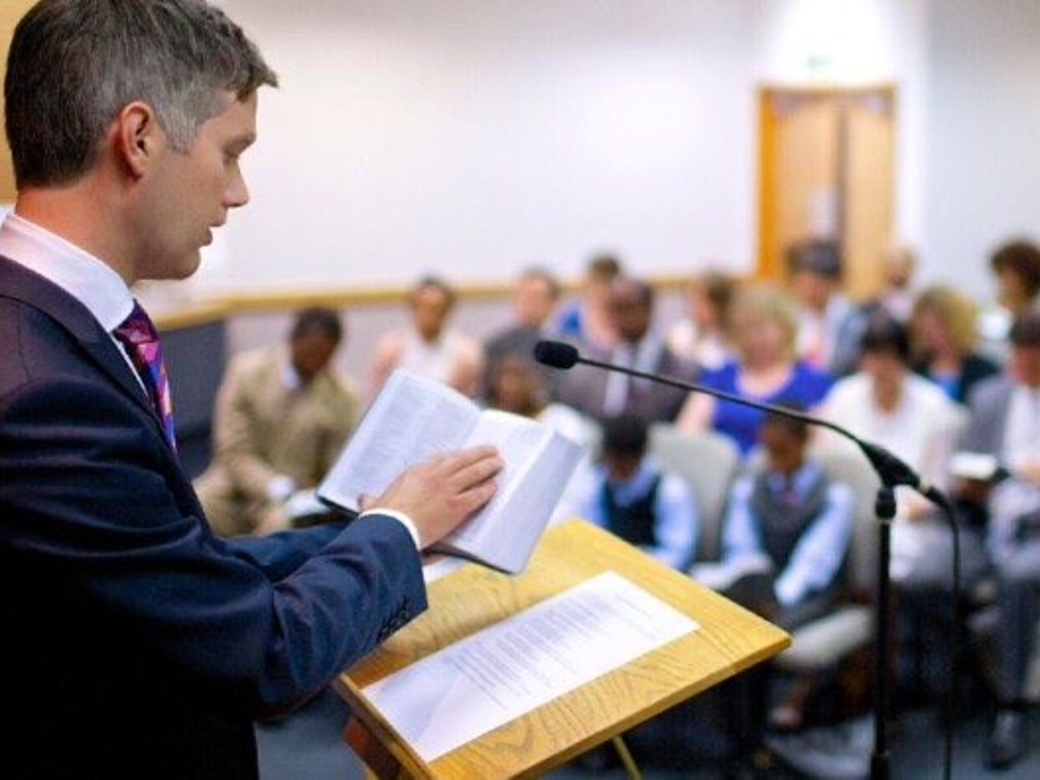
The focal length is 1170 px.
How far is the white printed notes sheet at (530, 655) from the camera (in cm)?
117.6
